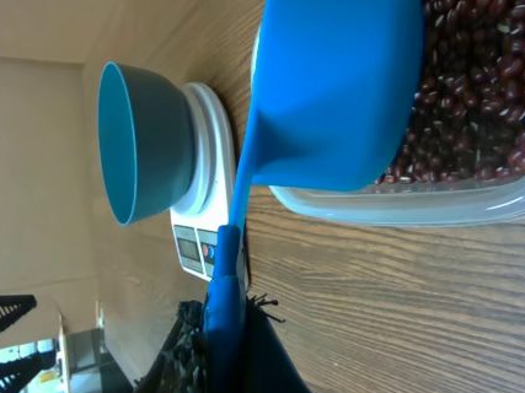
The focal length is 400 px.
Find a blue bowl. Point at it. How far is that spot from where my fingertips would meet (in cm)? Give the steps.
Where the fingertips would meet: at (234, 324), depth ≈ 9.5 cm
Blue bowl: at (144, 124), depth ≈ 33.9 cm
Forward = object depth - fingertip depth = 33.9 - 9.5 = 24.4 cm
Right of the fingertips ≈ -7.7 cm
Down from the fingertips ≈ -8.0 cm
Straight-line distance = √(forward² + right² + down²) = √(24.4² + (-7.7)² + (-8.0)²) = 26.8 cm
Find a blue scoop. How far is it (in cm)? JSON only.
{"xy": [338, 66], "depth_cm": 12.2}
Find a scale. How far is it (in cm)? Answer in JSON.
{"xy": [198, 211], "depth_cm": 41.6}
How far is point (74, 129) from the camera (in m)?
1.142
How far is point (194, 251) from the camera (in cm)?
46.7
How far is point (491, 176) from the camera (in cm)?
15.1
